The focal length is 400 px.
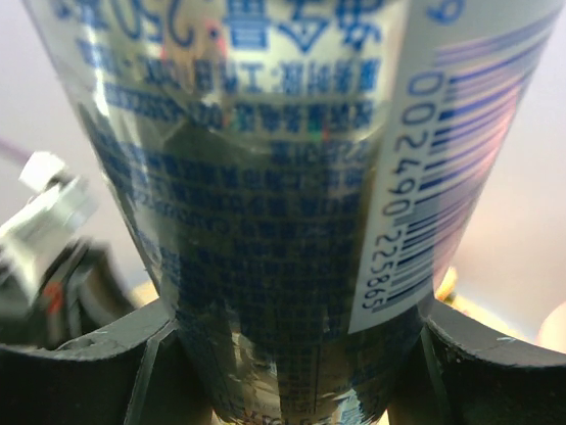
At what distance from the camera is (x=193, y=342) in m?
0.081

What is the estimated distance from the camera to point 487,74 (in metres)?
0.047

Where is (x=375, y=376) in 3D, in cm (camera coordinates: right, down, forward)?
(1.9, 3.5, 8.3)

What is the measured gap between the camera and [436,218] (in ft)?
0.194

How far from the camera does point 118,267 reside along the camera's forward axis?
2.380 feet

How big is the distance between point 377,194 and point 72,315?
291 millimetres

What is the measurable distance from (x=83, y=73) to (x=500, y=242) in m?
0.620

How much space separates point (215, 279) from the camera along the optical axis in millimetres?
62

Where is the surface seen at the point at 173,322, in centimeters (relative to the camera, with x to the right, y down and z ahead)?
(-2.3, 2.3, 8.5)

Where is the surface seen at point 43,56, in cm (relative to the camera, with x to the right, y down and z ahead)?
(-30.1, -19.6, 51.9)

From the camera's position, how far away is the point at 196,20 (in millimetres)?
40

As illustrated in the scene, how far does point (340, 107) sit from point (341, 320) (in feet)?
0.119

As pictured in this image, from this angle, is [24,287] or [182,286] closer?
[182,286]

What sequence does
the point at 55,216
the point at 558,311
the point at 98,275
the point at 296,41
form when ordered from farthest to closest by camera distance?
1. the point at 558,311
2. the point at 98,275
3. the point at 55,216
4. the point at 296,41

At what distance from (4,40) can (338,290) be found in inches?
22.92

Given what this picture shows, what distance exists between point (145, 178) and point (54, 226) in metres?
0.246

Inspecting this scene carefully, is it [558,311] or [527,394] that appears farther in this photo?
[558,311]

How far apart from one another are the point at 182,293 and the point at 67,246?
0.267 m

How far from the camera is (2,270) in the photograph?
0.980ft

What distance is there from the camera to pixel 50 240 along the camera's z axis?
10.63 inches

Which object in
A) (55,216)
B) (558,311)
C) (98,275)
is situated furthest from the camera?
(558,311)

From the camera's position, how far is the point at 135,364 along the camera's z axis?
0.067m
